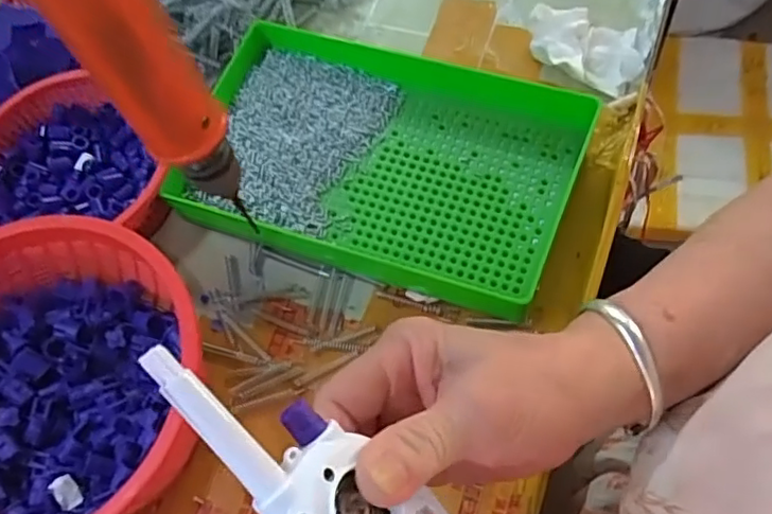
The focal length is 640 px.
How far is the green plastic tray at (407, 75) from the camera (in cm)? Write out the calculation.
Edges: (215, 93), (568, 199)
Actual span ~ 23.2 cm
Apparent span = sqrt((568 - 215)**2 + (199 - 93)**2) = 369 px
Depth = focal length * actual span / apparent span = 640 * 23.2 / 369 = 40.2 cm
